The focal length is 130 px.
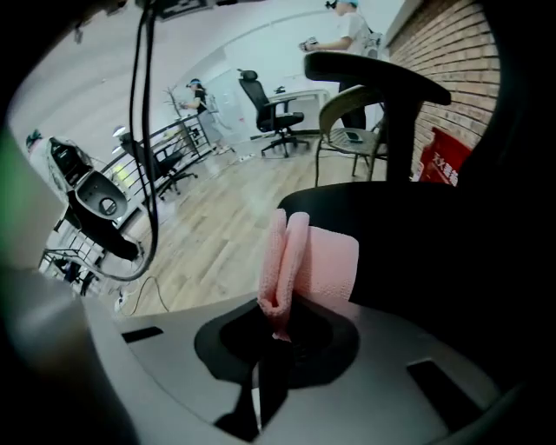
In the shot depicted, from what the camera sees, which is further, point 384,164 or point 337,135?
point 384,164

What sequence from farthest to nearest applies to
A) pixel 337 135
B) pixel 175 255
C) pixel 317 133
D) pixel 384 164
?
pixel 317 133 → pixel 384 164 → pixel 175 255 → pixel 337 135

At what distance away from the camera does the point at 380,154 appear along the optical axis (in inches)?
17.67

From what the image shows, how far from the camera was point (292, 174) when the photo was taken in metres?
1.171

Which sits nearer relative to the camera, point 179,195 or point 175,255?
point 175,255

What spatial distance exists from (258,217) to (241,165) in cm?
109.4

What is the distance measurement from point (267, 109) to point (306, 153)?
2.265 feet

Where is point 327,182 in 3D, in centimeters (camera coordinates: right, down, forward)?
(39.2, -33.4, 99.9)

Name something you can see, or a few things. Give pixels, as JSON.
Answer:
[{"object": "seat", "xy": [435, 251]}, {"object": "pink cloth", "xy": [304, 265]}]

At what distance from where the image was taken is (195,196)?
52.24 inches

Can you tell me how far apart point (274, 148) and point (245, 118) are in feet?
4.478

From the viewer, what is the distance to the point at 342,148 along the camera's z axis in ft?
1.675

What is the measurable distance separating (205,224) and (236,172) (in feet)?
2.718

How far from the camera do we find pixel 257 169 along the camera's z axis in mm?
1391

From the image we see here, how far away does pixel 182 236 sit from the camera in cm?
91.4

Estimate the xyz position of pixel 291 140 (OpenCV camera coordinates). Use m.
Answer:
(0.160, -1.103, 1.571)

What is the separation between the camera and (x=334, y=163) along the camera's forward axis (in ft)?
3.842

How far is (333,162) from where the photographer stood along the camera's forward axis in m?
1.191
